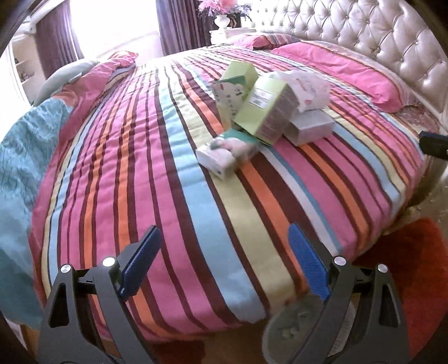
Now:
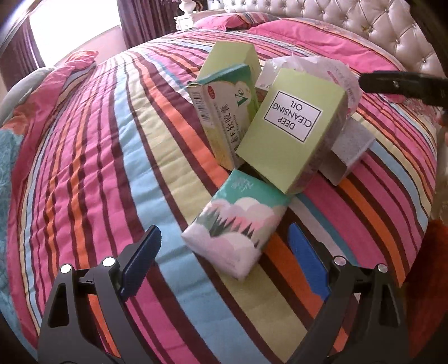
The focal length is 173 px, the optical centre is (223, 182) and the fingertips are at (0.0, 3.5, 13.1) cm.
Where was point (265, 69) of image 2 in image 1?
[259, 78]
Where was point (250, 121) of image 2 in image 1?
[242, 104]
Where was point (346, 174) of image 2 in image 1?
[305, 140]
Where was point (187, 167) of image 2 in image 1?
[205, 130]
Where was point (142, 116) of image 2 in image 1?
[181, 105]
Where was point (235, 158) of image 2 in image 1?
[233, 124]
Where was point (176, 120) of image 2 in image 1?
[203, 108]
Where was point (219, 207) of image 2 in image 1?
[218, 139]
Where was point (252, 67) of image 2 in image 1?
[250, 77]
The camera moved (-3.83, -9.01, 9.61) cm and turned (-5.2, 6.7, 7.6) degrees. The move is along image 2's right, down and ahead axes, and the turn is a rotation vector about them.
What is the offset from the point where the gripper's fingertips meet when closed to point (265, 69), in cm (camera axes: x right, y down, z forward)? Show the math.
In image 1: (259, 78)
Lens distortion: noticeable, but triangulation still works here
Without the rotation = (259, 78) rotated by (5.2, -6.7, -7.6) degrees = (224, 54)
Disparity in x = 224 - 265 = -41 px
Pixels from centre = 224 - 223 = 1 px
Depth = (focal length * move right - pixels from centre * move ahead) / disparity = (173 * (-3.83) - 1 * 9.61) / (-41) = (-662.59 - 9.61) / (-41) = -672.2 / (-41) = 16.4 cm
Right of the camera ≈ 4.8 cm
Down from the camera ≈ -13.1 cm
From the fingertips = (right, down, depth) - fingertips = (4.8, -13.1, 16.4) - (0.0, 3.5, 13.1) = (4.8, -16.6, 3.3) cm
Between the fingers? no
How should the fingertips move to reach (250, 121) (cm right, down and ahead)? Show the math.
In image 1: (242, 104)
Lens distortion: small
Without the rotation = (242, 104) rotated by (5.2, -6.7, -7.6) degrees = (210, 84)
Disparity in x = 210 - 250 = -40 px
Pixels from centre = 210 - 223 = -13 px
Depth = (focal length * move right - pixels from centre * move ahead) / disparity = (173 * (-3.83) - (-13) * 9.61) / (-40) = (-662.59 - (-124.93)) / (-40) = -537.66 / (-40) = 13.4 cm
Right of the camera ≈ 2.2 cm
Down from the camera ≈ -5.0 cm
From the fingertips = (right, down, depth) - fingertips = (2.2, -5.0, 13.4) - (0.0, 3.5, 13.1) = (2.2, -8.5, 0.3) cm
Between the fingers? no
